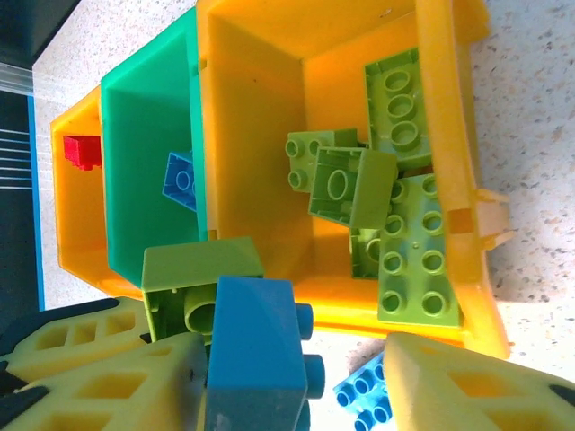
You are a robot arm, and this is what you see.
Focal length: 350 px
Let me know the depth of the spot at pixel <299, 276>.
~21.1 cm.
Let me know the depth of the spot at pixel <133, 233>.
~25.9 cm.
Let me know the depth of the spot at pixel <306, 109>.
~22.1 cm.
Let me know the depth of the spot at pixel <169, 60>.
~22.6 cm.
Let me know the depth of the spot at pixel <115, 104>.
~25.5 cm.
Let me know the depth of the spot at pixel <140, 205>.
~26.3 cm.
